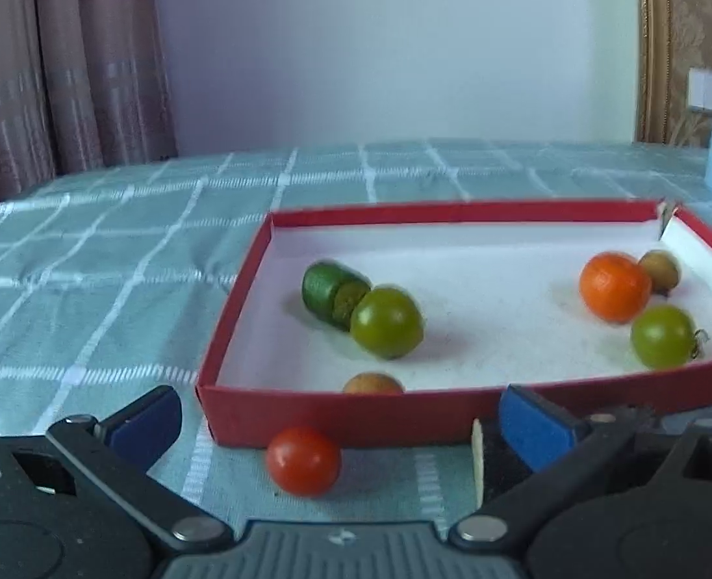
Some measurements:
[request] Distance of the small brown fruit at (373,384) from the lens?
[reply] 0.187 m
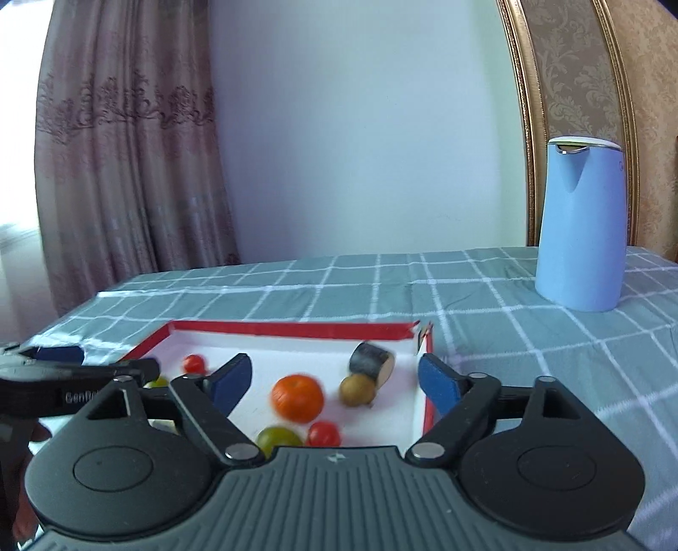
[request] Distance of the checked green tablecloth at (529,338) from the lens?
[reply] 0.307 m
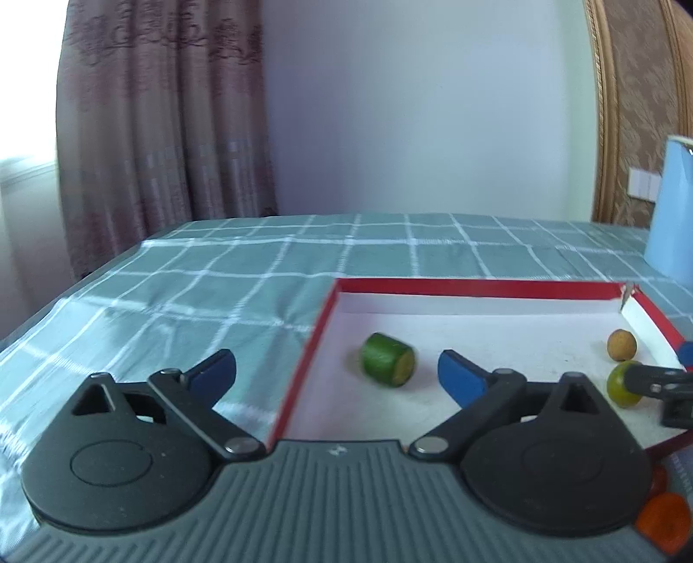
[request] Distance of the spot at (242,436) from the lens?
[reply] 0.064 m
